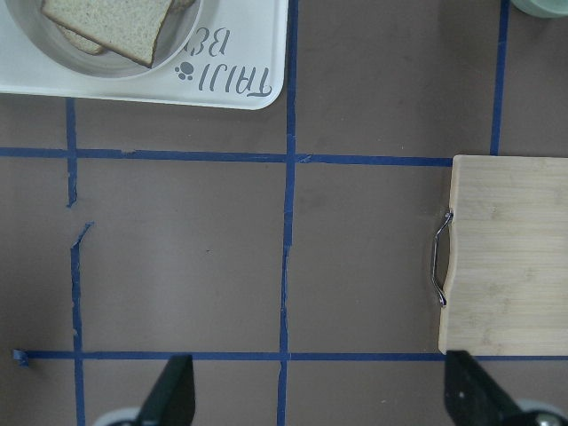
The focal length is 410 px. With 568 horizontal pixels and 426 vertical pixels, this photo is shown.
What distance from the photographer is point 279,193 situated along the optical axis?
0.47 m

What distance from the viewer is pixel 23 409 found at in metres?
0.49

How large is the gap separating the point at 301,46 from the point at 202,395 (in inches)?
16.70

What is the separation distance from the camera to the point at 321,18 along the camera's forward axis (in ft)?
1.49

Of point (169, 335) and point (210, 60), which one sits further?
point (169, 335)

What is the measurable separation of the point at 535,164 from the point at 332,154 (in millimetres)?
231

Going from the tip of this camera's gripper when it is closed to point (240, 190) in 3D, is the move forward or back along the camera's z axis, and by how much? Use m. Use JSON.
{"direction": "forward", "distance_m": 0.312}

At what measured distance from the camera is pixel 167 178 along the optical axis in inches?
18.32

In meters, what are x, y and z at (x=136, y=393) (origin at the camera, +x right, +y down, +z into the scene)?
(-0.180, 0.217, 0.495)

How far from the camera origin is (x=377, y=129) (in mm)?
471

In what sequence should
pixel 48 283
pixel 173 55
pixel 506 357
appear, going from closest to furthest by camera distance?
pixel 173 55 < pixel 48 283 < pixel 506 357

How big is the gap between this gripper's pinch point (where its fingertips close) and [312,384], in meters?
0.38

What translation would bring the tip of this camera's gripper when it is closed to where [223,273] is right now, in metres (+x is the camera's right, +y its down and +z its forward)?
(-0.085, 0.013, 0.322)

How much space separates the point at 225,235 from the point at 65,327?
0.708 ft

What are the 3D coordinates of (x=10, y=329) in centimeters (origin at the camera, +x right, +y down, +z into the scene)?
(-32.0, 13.6, 47.7)

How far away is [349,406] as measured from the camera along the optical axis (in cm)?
51.1

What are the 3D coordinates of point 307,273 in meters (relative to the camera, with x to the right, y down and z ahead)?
(0.026, 0.072, 0.488)

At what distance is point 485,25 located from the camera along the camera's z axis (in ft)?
1.51

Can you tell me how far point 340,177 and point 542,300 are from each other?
28.3 cm

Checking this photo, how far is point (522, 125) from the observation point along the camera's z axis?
477mm

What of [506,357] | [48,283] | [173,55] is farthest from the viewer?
[506,357]

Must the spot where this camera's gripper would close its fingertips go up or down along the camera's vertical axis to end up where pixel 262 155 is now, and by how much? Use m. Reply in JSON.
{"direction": "up", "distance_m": 0.123}

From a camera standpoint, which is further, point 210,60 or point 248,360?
point 248,360

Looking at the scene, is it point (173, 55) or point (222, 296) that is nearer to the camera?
point (173, 55)

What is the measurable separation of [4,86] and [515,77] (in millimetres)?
566

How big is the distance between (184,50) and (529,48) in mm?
388

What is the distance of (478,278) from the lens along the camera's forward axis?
18.93 inches
